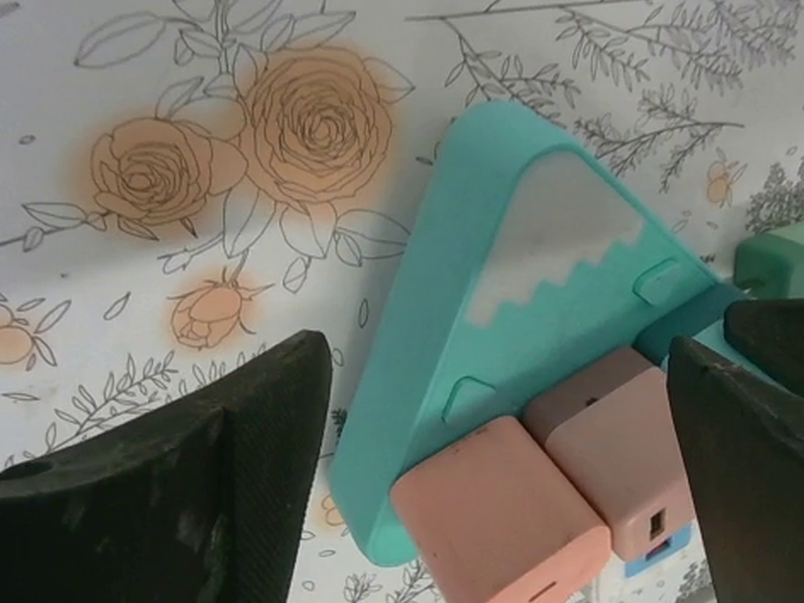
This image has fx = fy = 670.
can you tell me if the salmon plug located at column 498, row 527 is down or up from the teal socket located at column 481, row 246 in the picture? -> down
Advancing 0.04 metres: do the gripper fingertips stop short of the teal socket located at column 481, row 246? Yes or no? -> no
